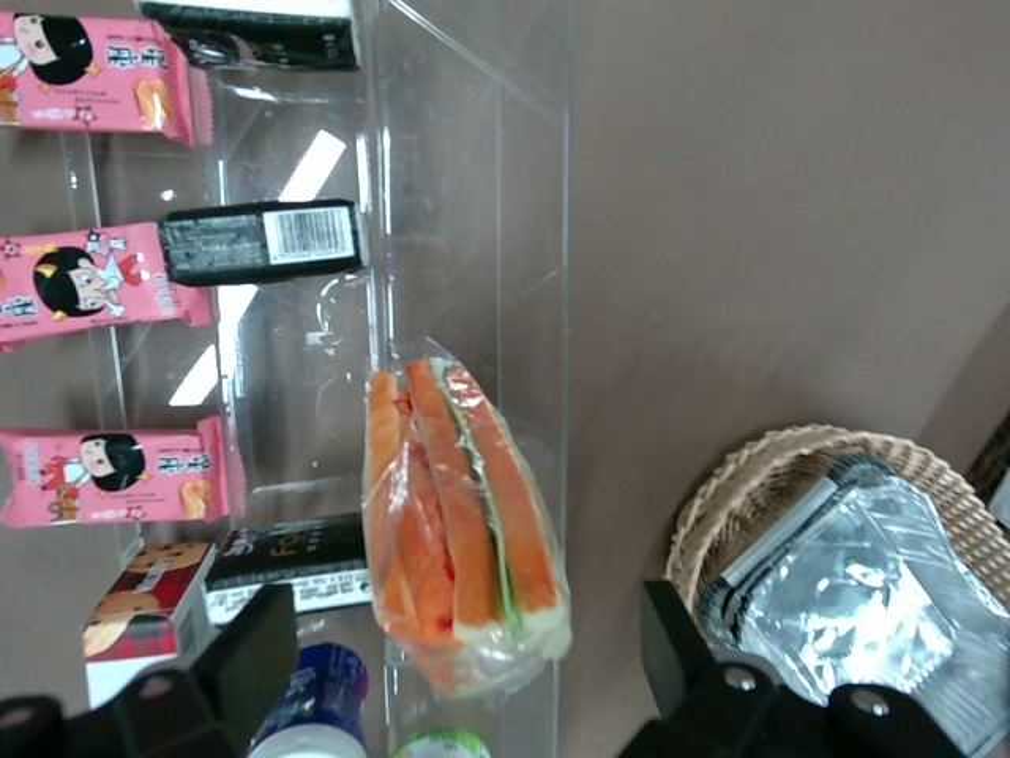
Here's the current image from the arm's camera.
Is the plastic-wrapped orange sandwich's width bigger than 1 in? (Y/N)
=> Y
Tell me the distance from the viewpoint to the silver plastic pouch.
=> Looks like 16.7 in.
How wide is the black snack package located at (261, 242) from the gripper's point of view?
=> Something like 1.2 in.
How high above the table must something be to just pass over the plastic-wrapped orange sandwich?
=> Its top is 10.2 in up.
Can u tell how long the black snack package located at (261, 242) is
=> 2.8 in or so.
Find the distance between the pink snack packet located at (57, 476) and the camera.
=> 12.1 in or so.
